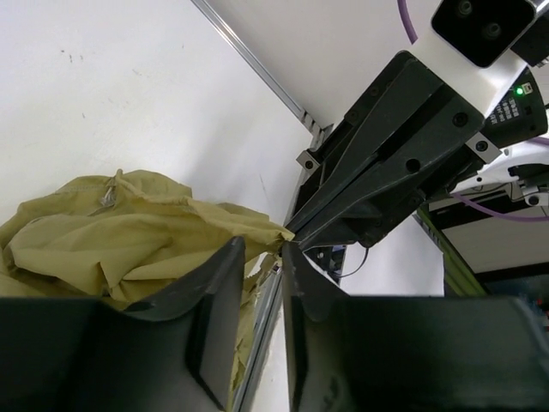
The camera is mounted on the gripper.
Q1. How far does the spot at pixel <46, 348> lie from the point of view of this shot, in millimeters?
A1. 31 mm

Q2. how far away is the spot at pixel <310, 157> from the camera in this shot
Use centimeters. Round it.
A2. 23 cm

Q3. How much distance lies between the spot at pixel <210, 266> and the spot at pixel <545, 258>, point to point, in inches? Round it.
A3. 170 in

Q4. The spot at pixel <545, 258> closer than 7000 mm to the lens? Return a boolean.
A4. true

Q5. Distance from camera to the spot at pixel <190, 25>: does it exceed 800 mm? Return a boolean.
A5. false

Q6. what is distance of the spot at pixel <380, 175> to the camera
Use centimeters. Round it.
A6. 17 cm

